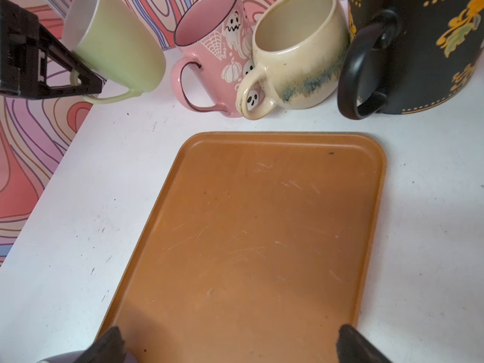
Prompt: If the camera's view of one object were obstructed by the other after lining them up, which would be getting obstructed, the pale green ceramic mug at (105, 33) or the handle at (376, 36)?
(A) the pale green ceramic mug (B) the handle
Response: (A) the pale green ceramic mug

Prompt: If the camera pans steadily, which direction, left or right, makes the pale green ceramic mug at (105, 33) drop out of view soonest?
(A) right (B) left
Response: (A) right

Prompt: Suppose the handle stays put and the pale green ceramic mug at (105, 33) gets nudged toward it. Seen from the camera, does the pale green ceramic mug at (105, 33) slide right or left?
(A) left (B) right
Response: (B) right

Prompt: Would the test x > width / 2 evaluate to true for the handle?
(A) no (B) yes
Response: (B) yes

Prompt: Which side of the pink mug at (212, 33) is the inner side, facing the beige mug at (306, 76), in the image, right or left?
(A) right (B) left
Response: (A) right

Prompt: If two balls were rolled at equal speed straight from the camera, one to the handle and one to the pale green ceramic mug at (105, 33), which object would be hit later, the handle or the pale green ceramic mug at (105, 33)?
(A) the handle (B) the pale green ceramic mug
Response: (B) the pale green ceramic mug

